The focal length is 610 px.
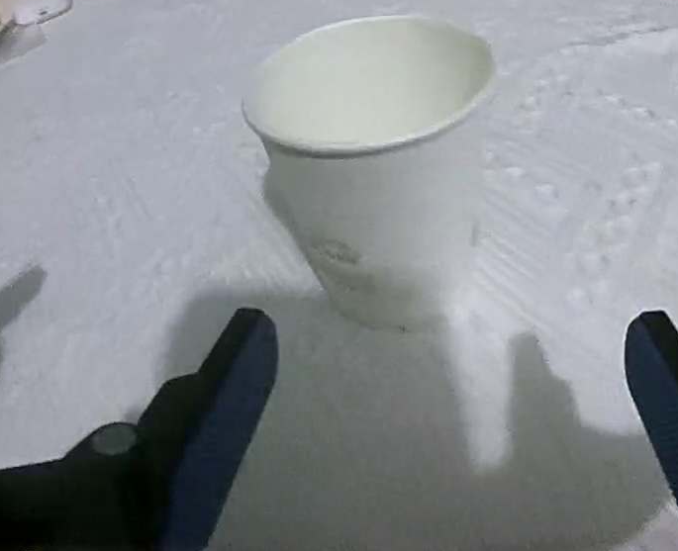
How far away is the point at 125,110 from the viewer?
0.344 metres

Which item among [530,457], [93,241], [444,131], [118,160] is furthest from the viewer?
[118,160]

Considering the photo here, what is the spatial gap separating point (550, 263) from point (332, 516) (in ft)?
0.380

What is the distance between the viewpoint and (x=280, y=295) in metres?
0.224

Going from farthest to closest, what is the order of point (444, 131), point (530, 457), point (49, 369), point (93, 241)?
point (93, 241) → point (49, 369) → point (530, 457) → point (444, 131)

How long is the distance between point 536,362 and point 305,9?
323 mm

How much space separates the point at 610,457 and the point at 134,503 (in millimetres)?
132

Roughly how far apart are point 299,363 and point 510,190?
0.110 m

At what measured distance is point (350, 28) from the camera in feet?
0.598

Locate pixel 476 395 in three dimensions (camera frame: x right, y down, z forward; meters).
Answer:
(0.040, 0.037, 0.180)

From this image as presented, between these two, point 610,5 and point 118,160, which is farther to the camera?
point 610,5

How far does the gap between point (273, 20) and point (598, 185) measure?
27.1 cm

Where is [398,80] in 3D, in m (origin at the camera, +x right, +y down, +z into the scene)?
(0.018, -0.062, 0.186)

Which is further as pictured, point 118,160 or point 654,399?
point 118,160

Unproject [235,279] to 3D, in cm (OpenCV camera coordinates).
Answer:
(-4.0, 0.2, 23.3)

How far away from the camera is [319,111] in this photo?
0.606ft

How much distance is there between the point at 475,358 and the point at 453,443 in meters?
0.031

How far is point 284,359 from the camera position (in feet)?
0.668

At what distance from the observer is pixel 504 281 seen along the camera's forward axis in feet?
0.680

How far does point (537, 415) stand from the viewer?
17.0 centimetres

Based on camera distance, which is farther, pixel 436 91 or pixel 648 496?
pixel 436 91

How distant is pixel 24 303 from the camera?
24.2 cm

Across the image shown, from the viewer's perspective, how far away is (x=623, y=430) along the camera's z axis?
16.0 cm
